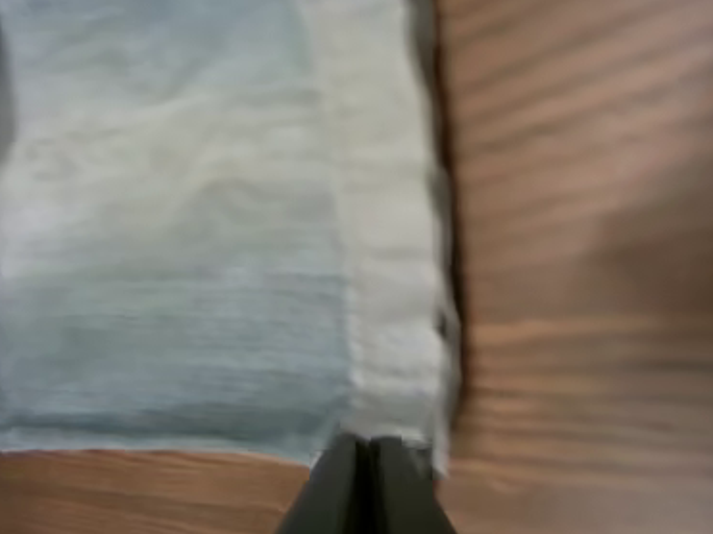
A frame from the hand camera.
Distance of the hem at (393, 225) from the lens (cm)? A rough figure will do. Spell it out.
Nineteen centimetres.
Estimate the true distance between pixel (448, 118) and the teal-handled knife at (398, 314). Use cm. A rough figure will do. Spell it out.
Teal-handled knife not found.
